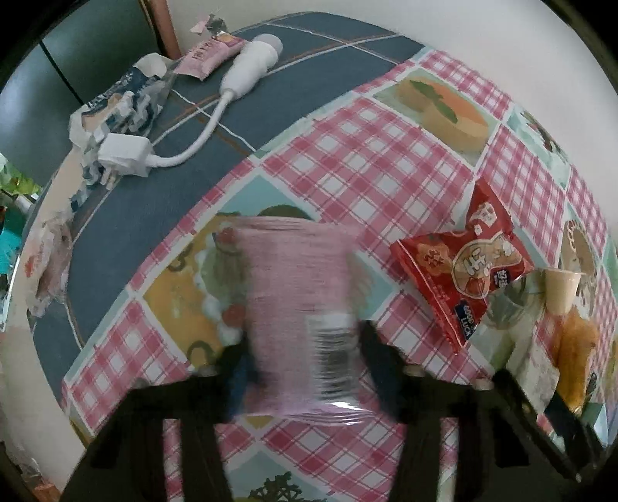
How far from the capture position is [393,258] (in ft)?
0.45

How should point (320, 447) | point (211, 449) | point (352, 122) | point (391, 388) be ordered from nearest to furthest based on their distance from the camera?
point (211, 449), point (391, 388), point (320, 447), point (352, 122)

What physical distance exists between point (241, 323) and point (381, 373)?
8.0 centimetres

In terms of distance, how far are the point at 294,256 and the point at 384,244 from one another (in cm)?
5.7

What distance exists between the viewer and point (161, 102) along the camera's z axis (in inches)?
6.71

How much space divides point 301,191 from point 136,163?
13.3cm

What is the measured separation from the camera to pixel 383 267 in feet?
0.44

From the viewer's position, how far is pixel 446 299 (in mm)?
115

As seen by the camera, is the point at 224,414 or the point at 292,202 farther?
the point at 292,202

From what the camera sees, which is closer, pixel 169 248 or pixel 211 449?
pixel 211 449

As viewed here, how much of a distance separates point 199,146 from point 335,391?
19.5 cm

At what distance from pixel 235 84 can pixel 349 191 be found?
14.9cm

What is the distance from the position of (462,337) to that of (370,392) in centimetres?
6.3

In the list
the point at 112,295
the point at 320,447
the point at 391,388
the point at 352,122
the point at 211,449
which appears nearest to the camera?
the point at 211,449

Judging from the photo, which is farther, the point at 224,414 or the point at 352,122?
the point at 352,122

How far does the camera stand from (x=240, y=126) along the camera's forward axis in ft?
0.55

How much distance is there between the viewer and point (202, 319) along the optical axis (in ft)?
0.42

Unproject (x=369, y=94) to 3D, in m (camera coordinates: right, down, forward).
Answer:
(0.058, -0.161, 0.176)

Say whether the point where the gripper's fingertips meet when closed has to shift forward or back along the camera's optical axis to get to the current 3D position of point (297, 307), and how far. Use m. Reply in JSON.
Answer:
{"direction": "back", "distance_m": 0.019}

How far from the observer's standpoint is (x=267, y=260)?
0.12m

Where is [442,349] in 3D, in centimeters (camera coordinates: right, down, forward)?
(8.2, 5.1, 12.1)

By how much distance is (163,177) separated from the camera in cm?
15.6

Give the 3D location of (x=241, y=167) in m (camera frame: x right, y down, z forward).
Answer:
(-0.048, -0.070, 0.155)

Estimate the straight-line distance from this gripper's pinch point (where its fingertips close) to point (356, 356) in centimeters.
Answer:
3.3

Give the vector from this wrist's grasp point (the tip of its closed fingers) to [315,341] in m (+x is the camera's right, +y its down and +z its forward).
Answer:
(0.004, 0.001, -0.024)

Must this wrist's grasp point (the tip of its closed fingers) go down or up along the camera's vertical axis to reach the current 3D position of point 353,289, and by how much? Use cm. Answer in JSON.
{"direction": "up", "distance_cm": 2.1}

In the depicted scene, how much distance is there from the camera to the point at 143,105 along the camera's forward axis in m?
0.14
